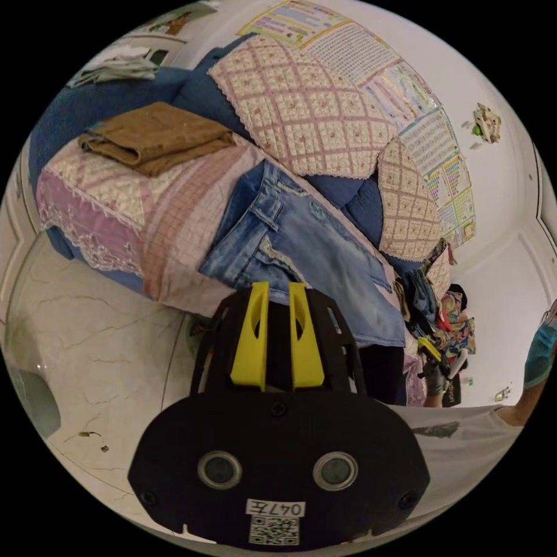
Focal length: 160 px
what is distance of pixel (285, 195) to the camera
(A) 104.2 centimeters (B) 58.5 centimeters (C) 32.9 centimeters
B
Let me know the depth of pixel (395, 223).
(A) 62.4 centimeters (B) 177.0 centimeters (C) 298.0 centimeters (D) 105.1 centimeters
D
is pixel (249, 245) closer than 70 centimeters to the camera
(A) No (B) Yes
B
